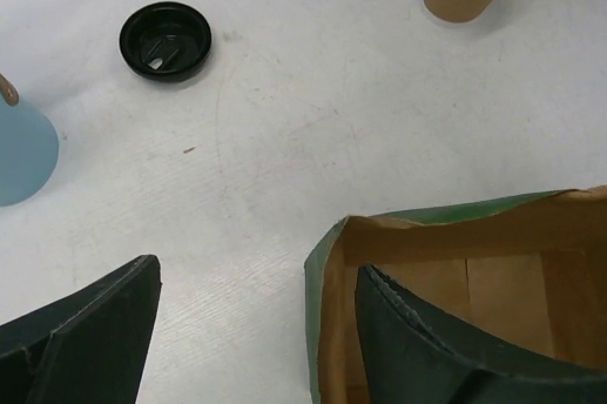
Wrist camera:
Is the black lid seen at (164, 38) narrower than 5in or not?
Yes.
Where the bag seen at (546, 270) is the reference, is the black lid seen at (164, 38) right or left of it in the photo?
left
